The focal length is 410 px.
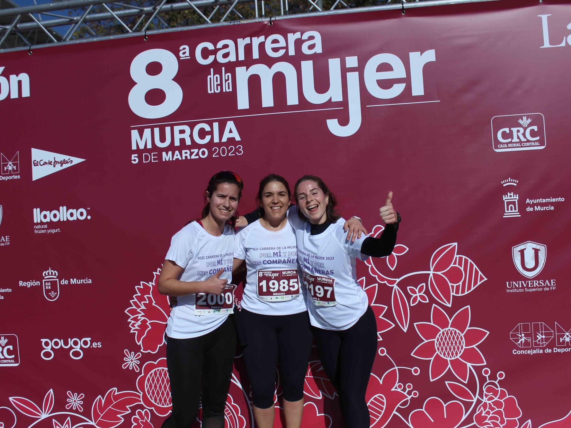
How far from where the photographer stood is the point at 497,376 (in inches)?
102

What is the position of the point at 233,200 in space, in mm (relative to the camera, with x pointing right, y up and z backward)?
(-287, 76, -2226)

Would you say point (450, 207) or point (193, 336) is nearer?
point (193, 336)

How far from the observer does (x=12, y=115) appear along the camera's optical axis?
285cm

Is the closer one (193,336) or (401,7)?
(193,336)

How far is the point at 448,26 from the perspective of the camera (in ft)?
8.61

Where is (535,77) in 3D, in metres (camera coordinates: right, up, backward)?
(1.58, 0.86, -2.58)

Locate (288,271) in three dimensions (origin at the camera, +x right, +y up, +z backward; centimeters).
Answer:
(2, -32, -227)

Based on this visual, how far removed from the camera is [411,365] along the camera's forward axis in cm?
263

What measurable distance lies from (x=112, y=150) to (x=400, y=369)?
242 cm

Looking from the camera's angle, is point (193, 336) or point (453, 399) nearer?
point (193, 336)

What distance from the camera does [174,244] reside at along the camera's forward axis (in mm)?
2170

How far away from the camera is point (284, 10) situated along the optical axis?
8.99ft

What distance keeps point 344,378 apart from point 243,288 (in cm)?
86

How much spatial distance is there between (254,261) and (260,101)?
3.61 ft

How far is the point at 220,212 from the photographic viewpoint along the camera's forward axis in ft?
7.21

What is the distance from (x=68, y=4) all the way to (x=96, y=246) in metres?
1.67

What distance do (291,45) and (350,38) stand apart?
386mm

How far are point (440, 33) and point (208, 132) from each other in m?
1.64

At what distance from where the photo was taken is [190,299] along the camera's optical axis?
7.34 feet

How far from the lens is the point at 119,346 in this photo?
2.75 meters
